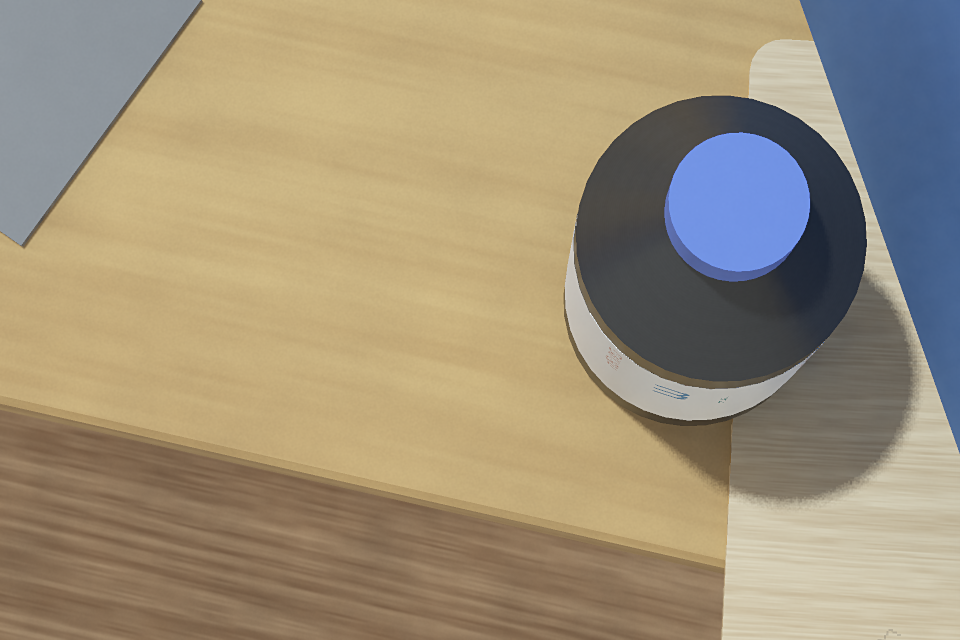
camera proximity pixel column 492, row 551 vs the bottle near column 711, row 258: The bottle near column 711, row 258
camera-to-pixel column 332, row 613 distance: 1540 mm
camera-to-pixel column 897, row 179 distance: 632 mm
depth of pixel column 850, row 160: 673 mm
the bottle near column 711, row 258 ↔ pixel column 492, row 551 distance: 1027 mm
